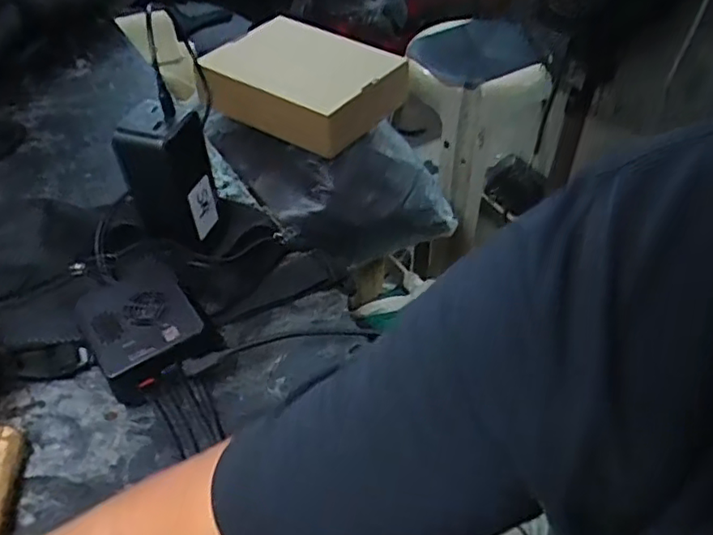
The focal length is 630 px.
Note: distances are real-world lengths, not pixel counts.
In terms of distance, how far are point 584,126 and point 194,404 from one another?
23.39 inches

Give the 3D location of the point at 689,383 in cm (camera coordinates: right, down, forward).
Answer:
(8.5, 3.0, 16.2)

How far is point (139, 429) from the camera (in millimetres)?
443

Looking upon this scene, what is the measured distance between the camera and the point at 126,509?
0.874ft

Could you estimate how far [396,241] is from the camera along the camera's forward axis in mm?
984

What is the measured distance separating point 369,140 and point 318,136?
98 millimetres

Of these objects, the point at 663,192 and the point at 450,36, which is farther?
the point at 450,36

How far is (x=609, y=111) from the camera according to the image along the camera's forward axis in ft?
2.51

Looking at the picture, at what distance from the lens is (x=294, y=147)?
3.021 ft

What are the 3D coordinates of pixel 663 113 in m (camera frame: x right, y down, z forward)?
(0.378, -0.190, 0.774)

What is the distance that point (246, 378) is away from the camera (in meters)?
0.47

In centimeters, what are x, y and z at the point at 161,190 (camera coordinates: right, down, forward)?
(-15.3, -6.0, 49.4)

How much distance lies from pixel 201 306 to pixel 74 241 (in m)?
0.12

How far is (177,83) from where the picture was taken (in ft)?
4.13

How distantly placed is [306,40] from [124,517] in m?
0.91

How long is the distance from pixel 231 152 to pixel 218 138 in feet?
0.10

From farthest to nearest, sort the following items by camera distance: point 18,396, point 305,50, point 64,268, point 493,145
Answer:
point 493,145, point 305,50, point 64,268, point 18,396

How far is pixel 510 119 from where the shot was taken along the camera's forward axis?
3.817 ft

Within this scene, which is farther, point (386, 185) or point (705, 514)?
point (386, 185)

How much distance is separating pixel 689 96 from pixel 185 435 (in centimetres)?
70.2

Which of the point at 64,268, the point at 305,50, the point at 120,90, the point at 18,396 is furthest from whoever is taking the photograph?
the point at 305,50

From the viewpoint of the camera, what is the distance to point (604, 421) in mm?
169

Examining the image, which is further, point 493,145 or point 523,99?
point 493,145
